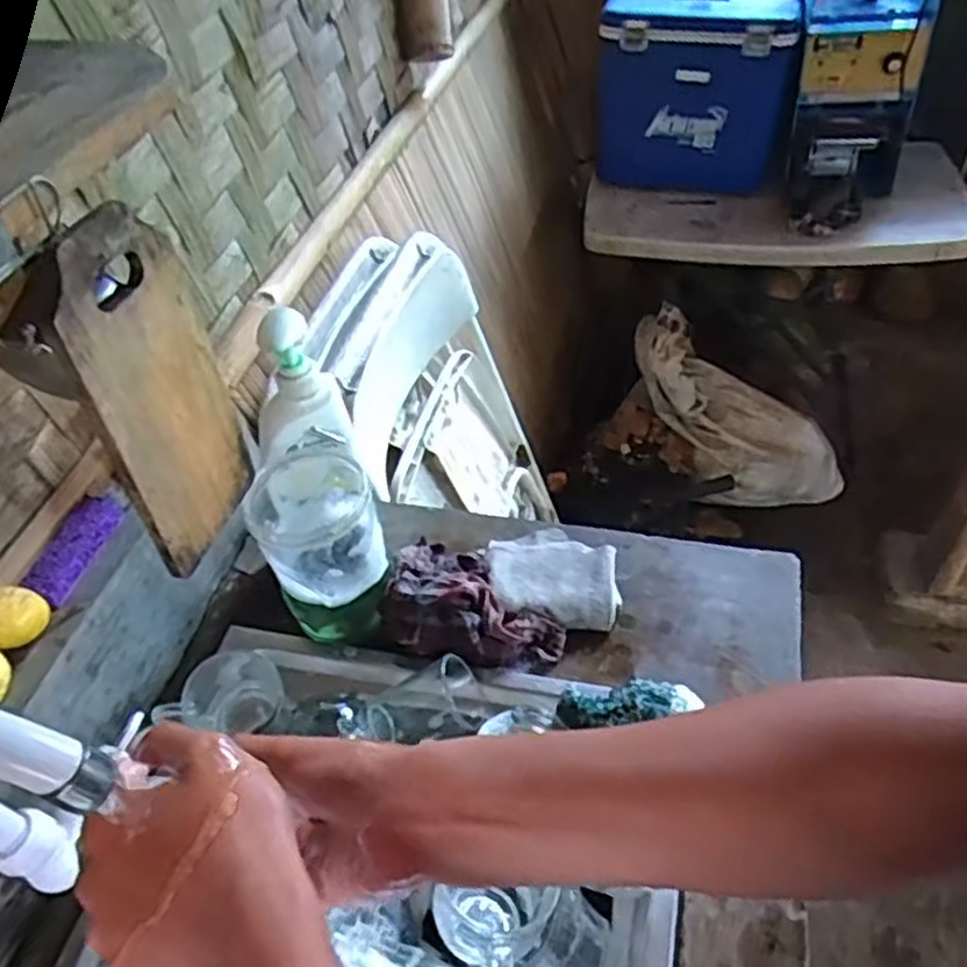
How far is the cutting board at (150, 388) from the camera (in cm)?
49.4
